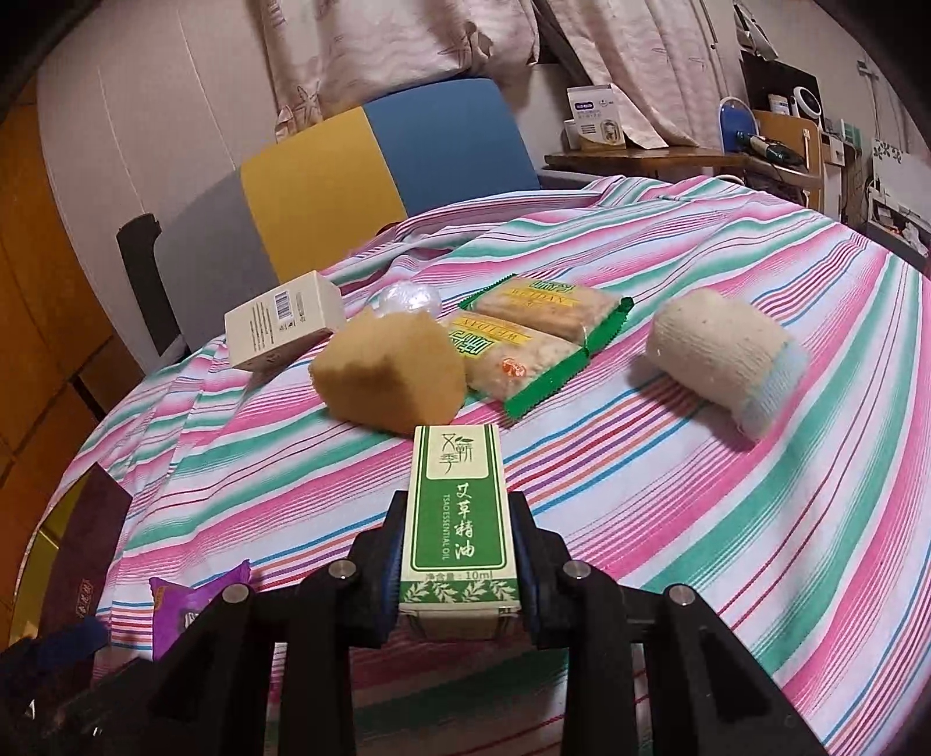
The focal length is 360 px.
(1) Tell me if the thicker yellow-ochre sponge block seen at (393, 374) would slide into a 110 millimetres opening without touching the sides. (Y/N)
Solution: Y.
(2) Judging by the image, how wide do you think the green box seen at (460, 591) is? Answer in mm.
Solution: 29 millimetres.
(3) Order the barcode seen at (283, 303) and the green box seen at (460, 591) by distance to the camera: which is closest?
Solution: The green box.
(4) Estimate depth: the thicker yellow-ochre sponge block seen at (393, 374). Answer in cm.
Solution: 15.0 centimetres.
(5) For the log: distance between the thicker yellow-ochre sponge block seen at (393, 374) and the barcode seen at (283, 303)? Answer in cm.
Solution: 16.2 centimetres.
